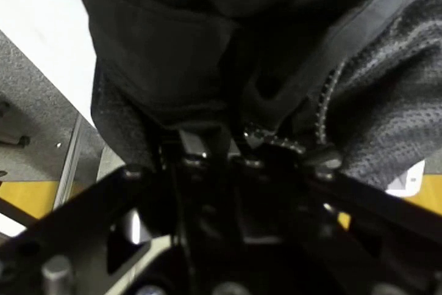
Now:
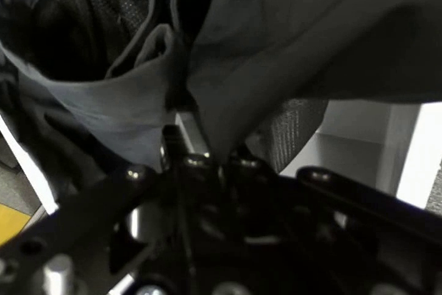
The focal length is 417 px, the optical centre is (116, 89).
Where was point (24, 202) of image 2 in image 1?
[38, 171]
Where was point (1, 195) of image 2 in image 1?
[14, 173]
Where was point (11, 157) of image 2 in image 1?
[13, 133]
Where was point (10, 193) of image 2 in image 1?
[22, 168]
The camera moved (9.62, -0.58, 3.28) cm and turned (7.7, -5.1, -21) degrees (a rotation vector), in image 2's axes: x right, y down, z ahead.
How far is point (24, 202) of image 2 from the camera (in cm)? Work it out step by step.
Same point in image 1: (38, 171)
Lens distortion: small
Without the rotation = (38, 171) rotated by (-7.7, 5.1, 21) degrees = (39, 200)
Disparity in x = 39 - 24 = 15 px
Pixels from centre = 39 - 116 = -77 px
Depth = (focal length * move right - pixels from centre * move ahead) / disparity = (417 * 9.62 - (-77) * 3.28) / 15 = (4011.54 - (-252.56)) / 15 = 4264.1 / 15 = 284.3 cm
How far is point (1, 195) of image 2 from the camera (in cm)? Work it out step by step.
Same point in image 1: (14, 173)
Lens distortion: small
Without the rotation = (14, 173) rotated by (-7.7, 5.1, 21) degrees = (16, 193)
Disparity in x = 16 - 1 = 15 px
Pixels from centre = 16 - 116 = -100 px
Depth = (focal length * move right - pixels from centre * move ahead) / disparity = (417 * 9.62 - (-100) * 3.28) / 15 = (4011.54 - (-328)) / 15 = 4339.54 / 15 = 289.3 cm
